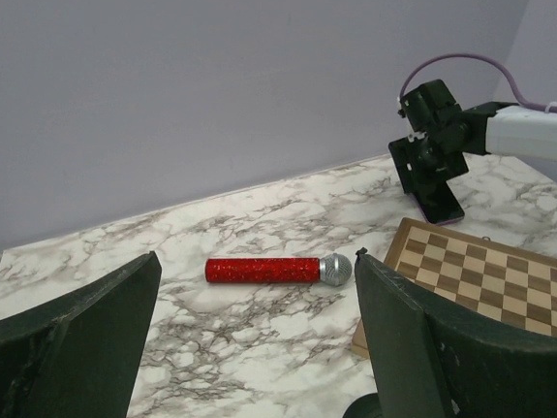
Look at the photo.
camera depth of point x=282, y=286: 62 centimeters
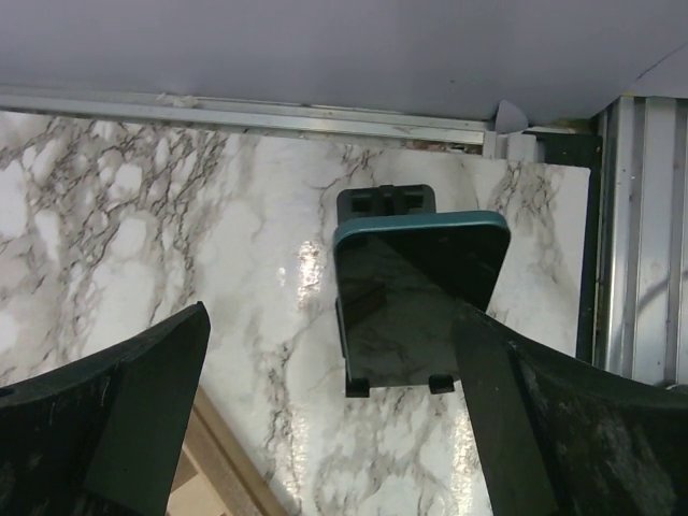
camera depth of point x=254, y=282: 31 centimeters
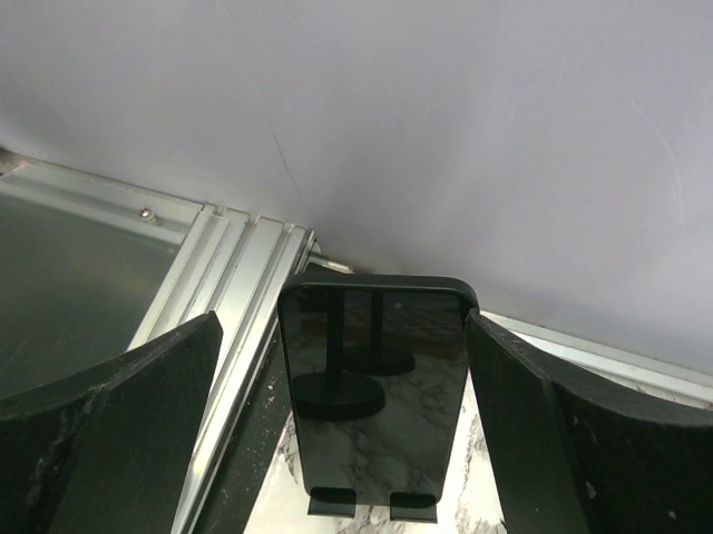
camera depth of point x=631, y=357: 31 centimeters
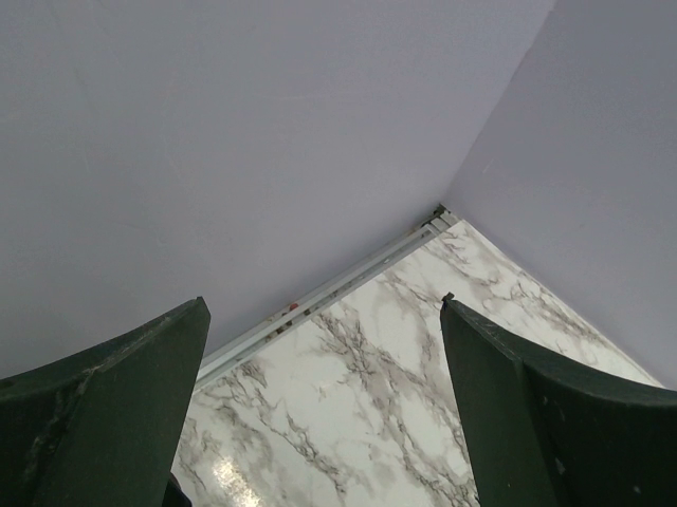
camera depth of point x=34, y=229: 24 centimeters
